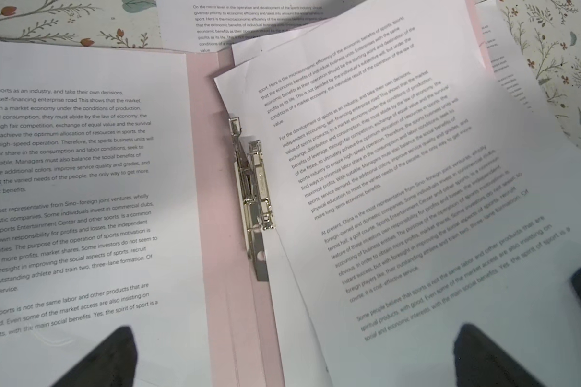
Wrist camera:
1. If the arm swaps the places of the metal clip and the printed page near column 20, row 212, which way does the metal clip travel in the image, right or left?
left
2. In a horizontally flipped copy of this photo, is the metal clip to the right or left of the printed page?
left
